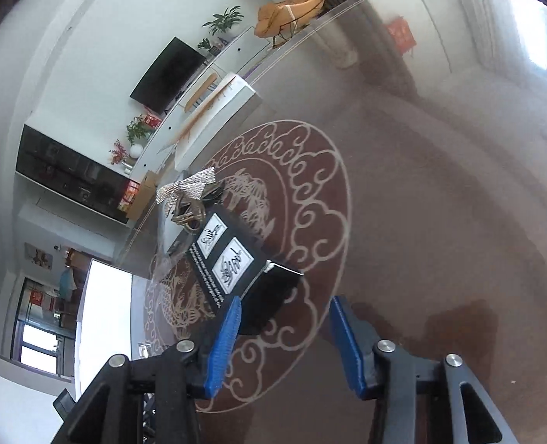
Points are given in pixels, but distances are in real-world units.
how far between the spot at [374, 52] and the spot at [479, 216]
22.0 cm.
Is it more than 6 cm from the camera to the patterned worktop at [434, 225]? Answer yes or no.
Yes.
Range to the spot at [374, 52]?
20.2 cm.
